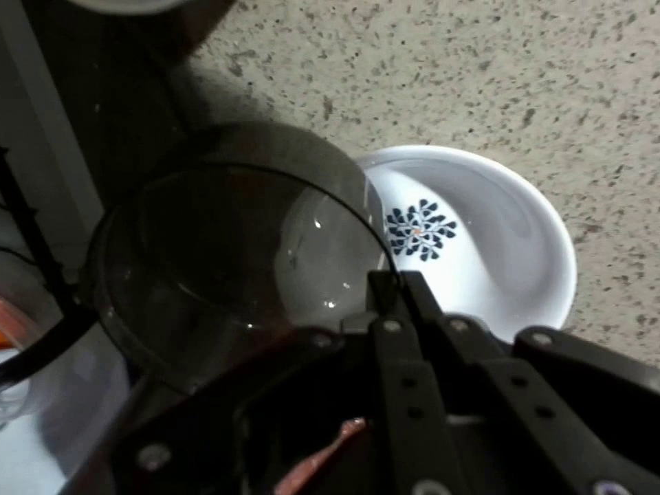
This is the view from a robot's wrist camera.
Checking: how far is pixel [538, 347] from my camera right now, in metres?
0.121 metres
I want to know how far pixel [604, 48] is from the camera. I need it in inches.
9.9 inches
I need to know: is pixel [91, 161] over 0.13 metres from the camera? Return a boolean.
true
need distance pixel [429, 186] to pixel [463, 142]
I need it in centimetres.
3.1 centimetres
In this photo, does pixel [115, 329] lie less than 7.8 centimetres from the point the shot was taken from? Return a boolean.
false
